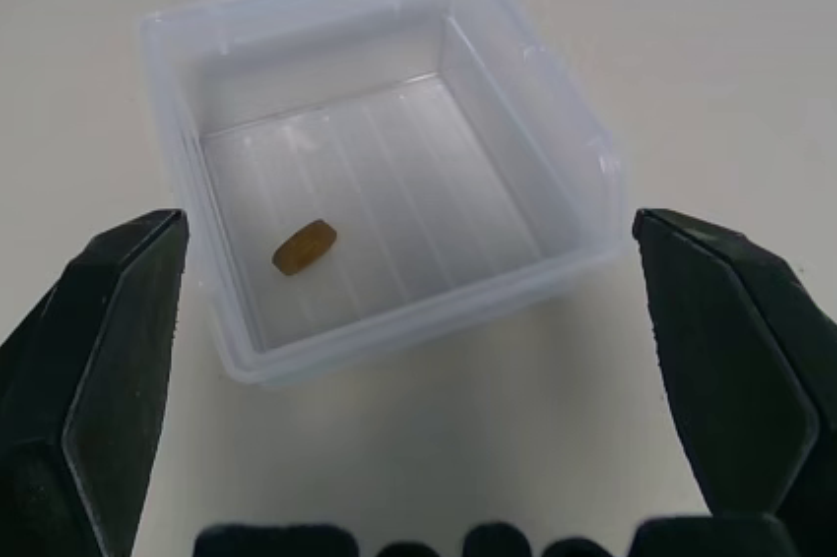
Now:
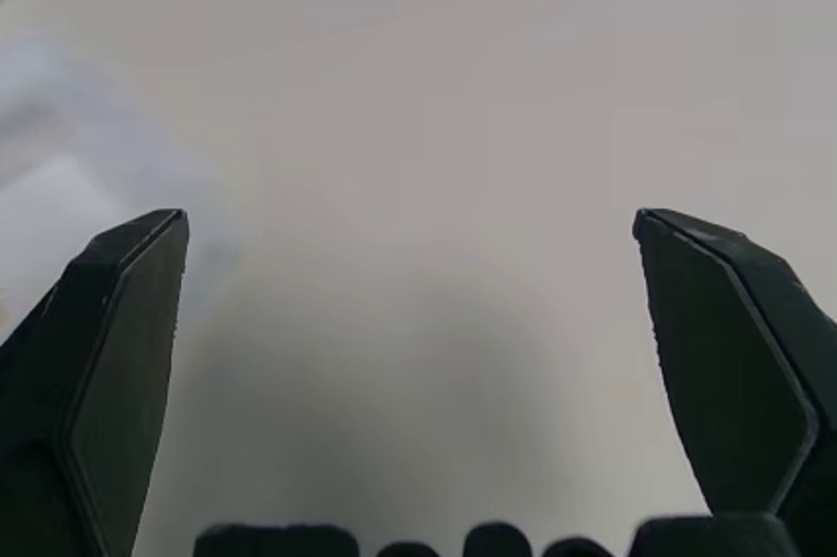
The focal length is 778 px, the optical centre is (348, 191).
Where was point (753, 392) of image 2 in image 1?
on the gripper
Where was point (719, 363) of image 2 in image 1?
on the gripper
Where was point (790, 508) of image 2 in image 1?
on the gripper
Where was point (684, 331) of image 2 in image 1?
on the gripper
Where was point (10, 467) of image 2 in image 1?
on the gripper
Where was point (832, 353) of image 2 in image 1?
on the gripper
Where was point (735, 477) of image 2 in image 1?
on the gripper
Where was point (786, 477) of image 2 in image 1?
on the gripper
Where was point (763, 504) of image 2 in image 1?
on the gripper
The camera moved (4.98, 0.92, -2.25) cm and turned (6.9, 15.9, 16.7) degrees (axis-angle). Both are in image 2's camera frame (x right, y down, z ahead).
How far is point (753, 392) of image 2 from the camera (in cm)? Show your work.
Match in image 1: it moves with the camera, so can't triangulate
Estimated depth ≈ 8.7 cm
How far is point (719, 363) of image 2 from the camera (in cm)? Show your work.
Match in image 1: it moves with the camera, so can't triangulate
Estimated depth ≈ 9.5 cm
